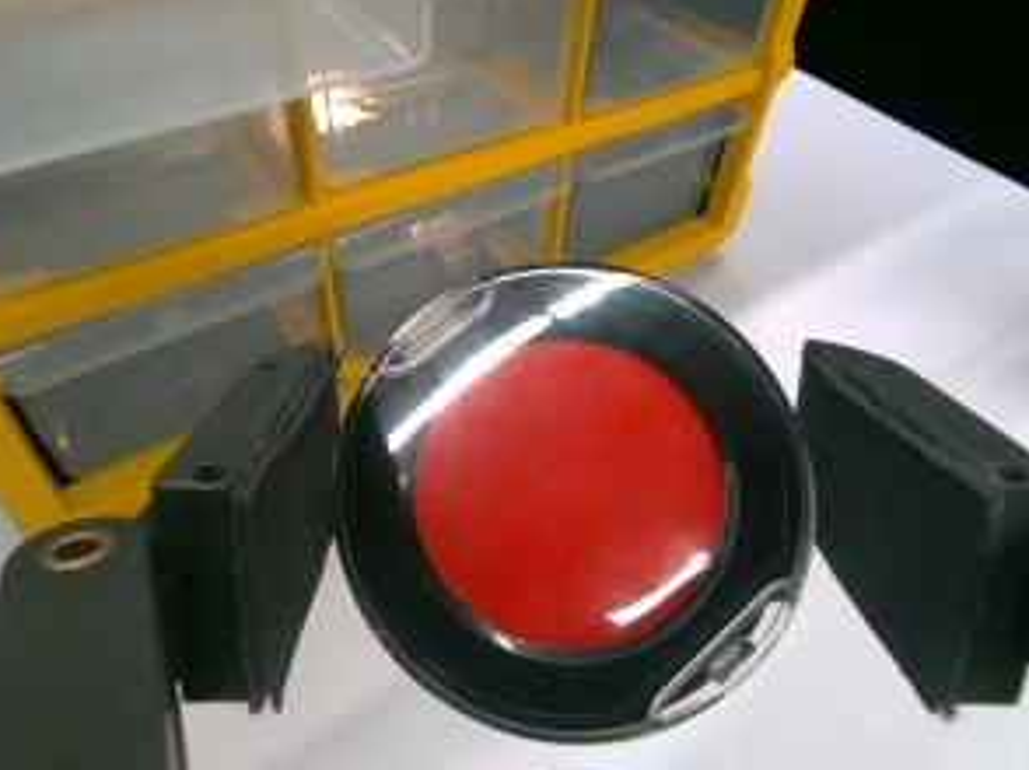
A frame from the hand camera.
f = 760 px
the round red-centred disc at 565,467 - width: 33 millimetres.
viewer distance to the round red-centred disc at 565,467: 84 millimetres.
